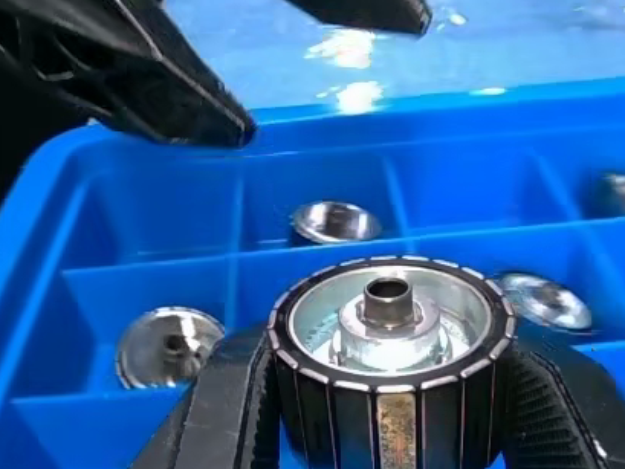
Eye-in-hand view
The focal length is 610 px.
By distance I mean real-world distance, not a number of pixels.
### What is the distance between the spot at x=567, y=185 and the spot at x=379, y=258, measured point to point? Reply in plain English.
From the spot at x=567, y=185 to the spot at x=379, y=258 it is 14.9 centimetres.

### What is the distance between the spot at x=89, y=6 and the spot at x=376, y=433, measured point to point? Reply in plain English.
From the spot at x=89, y=6 to the spot at x=376, y=433 it is 7.7 centimetres.

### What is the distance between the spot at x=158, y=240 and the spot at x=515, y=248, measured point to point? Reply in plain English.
From the spot at x=158, y=240 to the spot at x=515, y=248 it is 12.6 centimetres.

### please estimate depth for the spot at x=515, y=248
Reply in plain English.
The estimated depth of the spot at x=515, y=248 from the camera is 18.7 centimetres.

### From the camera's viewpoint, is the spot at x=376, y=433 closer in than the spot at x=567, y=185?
Yes.

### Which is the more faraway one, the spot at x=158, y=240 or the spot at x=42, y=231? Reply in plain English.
Between the spot at x=158, y=240 and the spot at x=42, y=231, the object deeper in the scene is the spot at x=158, y=240.

